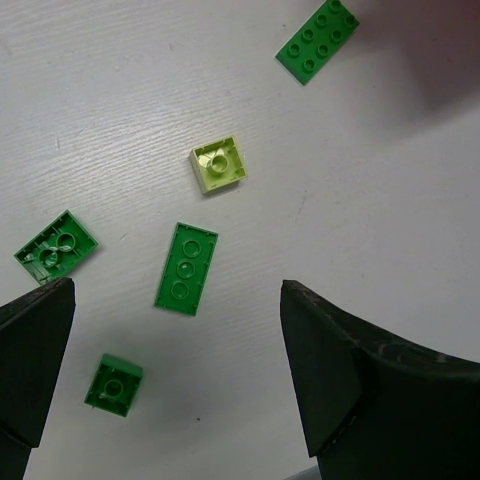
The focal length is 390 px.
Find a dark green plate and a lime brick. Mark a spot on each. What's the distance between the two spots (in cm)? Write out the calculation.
Dark green plate: at (317, 40), depth ~ 30.0 cm
Lime brick: at (218, 164), depth ~ 29.0 cm
Difference across the image ~ 12.5 cm
Depth difference = 30.0 - 29.0 = 1.0 cm
Straight-line distance = sqrt(difference across the image**2 + depth difference**2) = sqrt(12.5**2 + 1.0**2) = 12.5 cm
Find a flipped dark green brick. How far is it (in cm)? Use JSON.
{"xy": [56, 247], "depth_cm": 27.6}
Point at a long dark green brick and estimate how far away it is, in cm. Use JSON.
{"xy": [187, 268], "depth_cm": 29.3}
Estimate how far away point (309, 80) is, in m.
0.306
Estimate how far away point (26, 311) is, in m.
0.108
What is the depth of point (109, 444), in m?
0.296
